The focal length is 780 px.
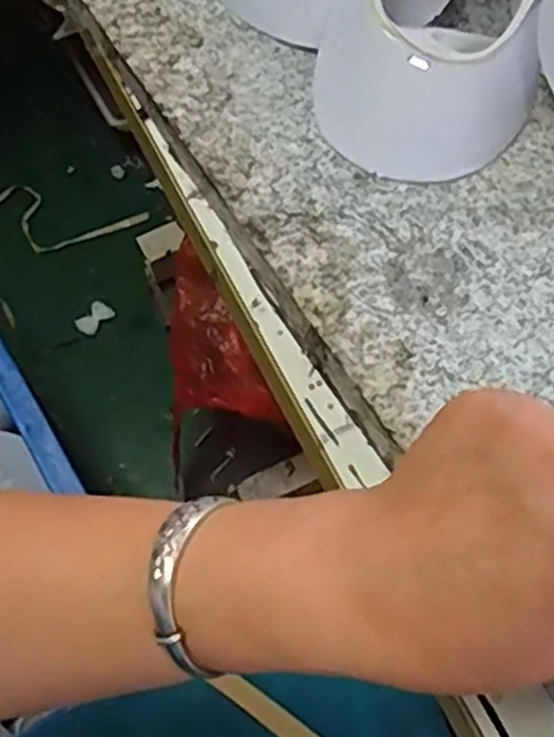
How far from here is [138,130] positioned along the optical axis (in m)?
0.428

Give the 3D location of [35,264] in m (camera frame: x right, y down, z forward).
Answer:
(-0.389, -0.169, 1.279)

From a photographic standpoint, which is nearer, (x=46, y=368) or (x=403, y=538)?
(x=403, y=538)

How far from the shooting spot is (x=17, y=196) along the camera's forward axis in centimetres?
133.5

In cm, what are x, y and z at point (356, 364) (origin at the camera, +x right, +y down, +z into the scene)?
(3.2, -0.2, 31.4)

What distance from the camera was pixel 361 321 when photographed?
12.74 inches

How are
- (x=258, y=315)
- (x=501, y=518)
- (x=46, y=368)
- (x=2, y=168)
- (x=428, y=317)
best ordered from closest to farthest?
(x=501, y=518)
(x=428, y=317)
(x=258, y=315)
(x=46, y=368)
(x=2, y=168)

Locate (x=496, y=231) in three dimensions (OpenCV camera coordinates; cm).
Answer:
(9.8, -6.1, 34.2)

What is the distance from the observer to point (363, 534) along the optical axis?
0.240 metres

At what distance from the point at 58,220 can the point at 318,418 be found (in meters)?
1.080

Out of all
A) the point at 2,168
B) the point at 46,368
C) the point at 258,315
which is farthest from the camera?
the point at 2,168

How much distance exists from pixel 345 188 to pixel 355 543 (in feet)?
0.591

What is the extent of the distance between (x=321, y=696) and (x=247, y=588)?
0.223 m

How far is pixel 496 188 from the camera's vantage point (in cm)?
35.3

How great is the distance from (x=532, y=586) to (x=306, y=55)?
29.6 centimetres

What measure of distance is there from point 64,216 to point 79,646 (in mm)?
1136

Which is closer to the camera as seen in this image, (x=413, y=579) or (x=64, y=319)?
(x=413, y=579)

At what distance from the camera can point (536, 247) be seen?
33.6 cm

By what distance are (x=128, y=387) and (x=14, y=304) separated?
0.237 metres

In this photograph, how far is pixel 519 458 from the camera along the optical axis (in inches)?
8.74

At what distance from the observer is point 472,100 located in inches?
13.84

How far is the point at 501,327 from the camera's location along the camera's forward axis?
0.319m

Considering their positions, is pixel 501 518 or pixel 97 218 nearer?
pixel 501 518
